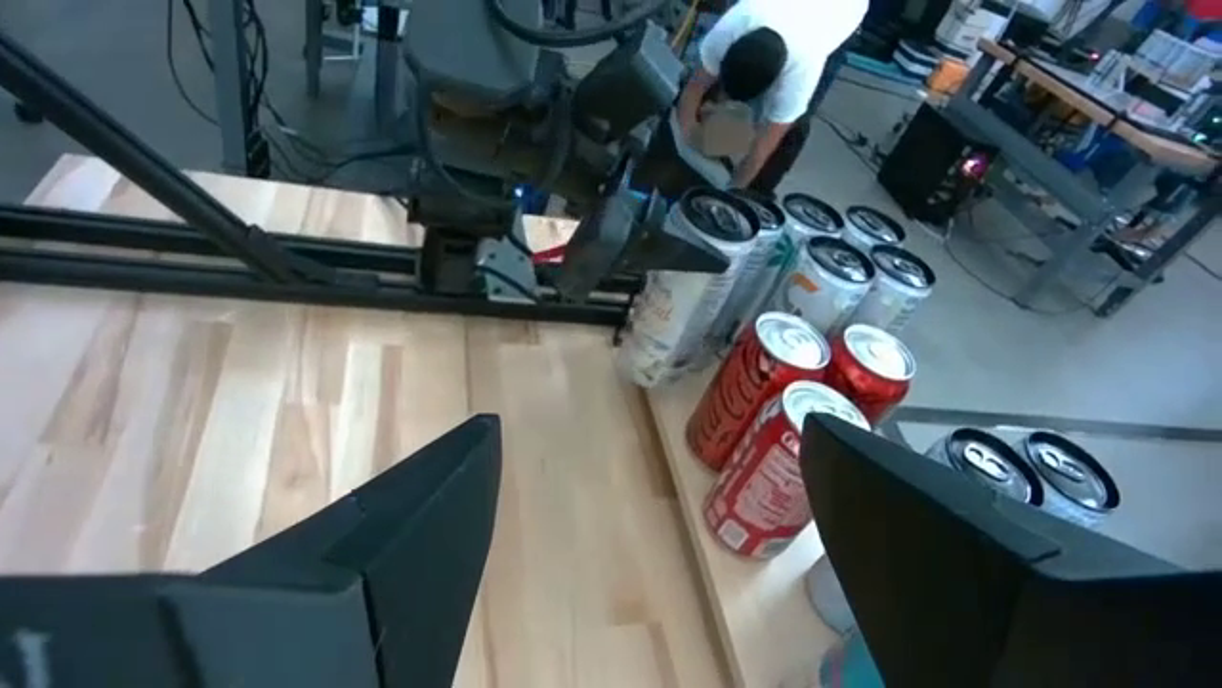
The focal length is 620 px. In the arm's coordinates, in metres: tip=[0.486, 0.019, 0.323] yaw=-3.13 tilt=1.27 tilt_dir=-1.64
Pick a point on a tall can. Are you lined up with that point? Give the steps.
Tall can: at (902, 287)
Going straight down, the gripper lands: below the picture
Gap right in the picture ≈ 0.247 m
Gap up in the picture ≈ 0.311 m
Picture right, in the arm's axes = (cos(yaw), sin(yaw)) = (cos(-3.13), sin(-3.13)) = (-1.000, -0.012)
Picture up, in the arm's axes = (-sin(yaw), cos(yaw)) = (0.012, -1.000)
Move = gap right × picture right + gap up × picture up = 0.247 × (-1.000, -0.012) + 0.311 × (0.012, -1.000) = (-0.243, -0.314) m
Goal = tip + move = (0.486, 0.019) + (-0.243, -0.314) = (0.243, -0.295) m
Distance to move = √((-0.243)² + (-0.314)²) = 0.397 m
Lined up (within 0.02 m)? 0.397 ≥ 0.02, so no
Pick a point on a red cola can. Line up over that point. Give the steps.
Red cola can: at (778, 356)
Going straight down, the gripper lands: below the picture
Gap right in the picture ≈ 0.142 m
Gap up in the picture ≈ 0.234 m
Picture right, in the arm's axes = (cos(yaw), sin(yaw)) = (cos(-3.13), sin(-3.13)) = (-1.000, -0.012)
Picture up, in the arm's axes = (-sin(yaw), cos(yaw)) = (0.012, -1.000)
Move = gap right × picture right + gap up × picture up = 0.142 × (-1.000, -0.012) + 0.234 × (0.012, -1.000) = (-0.139, -0.236) m
Goal = tip + move = (0.486, 0.019) + (-0.139, -0.236) = (0.347, -0.217) m
Distance to move = √((-0.139)² + (-0.236)²) = 0.274 m
Lined up to begin with (within 0.02 m)? 0.274 ≥ 0.02, so no
